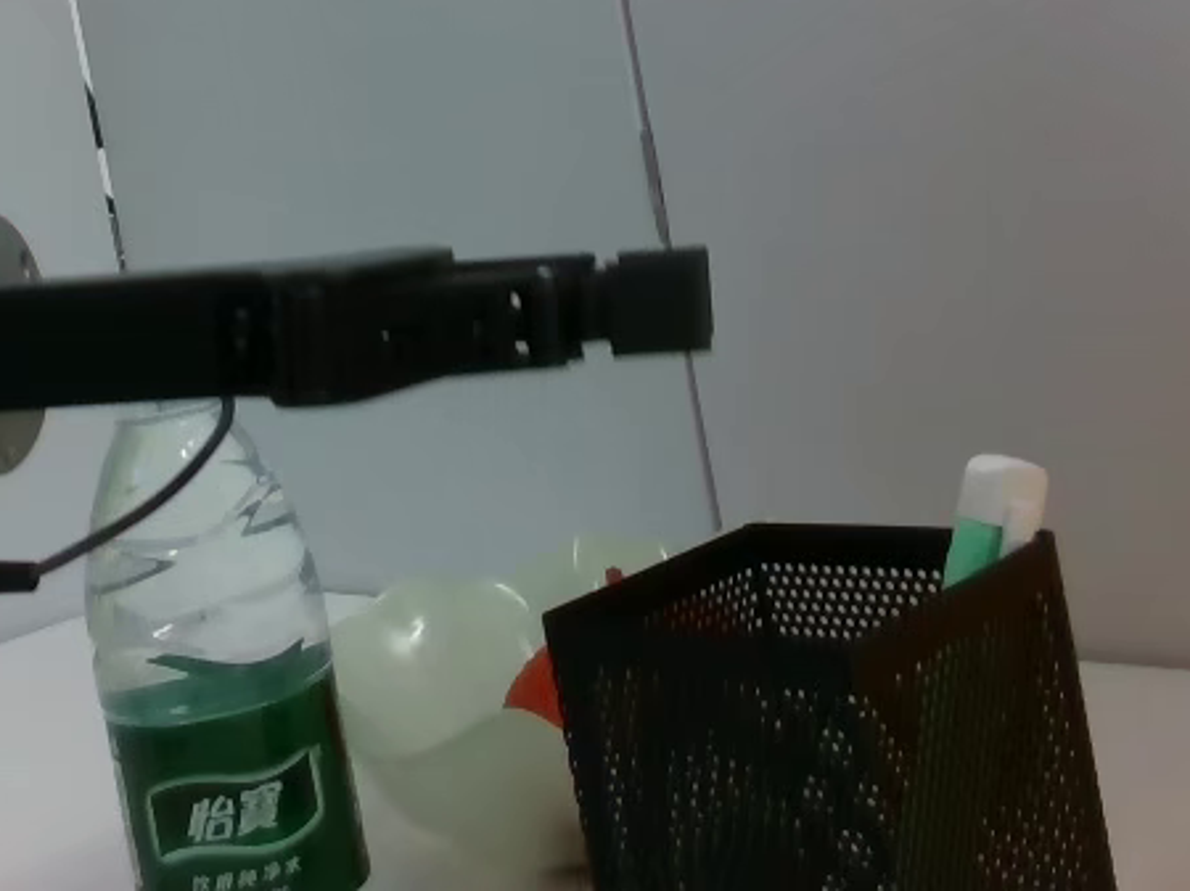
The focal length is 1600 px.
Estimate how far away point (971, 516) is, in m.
0.307
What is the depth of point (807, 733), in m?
0.271
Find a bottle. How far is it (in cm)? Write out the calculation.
Position in the image: (220, 678)
Edges: (96, 675), (328, 635)
Size in pixels = √((328 − 96)² + (675 − 635)²) = 235 px
Actual size ≈ 5.8 cm
Distance = focal length × actual size / size in pixels = 1600 × 5.8 / 235 = 39.5 cm
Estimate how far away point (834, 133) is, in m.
0.611
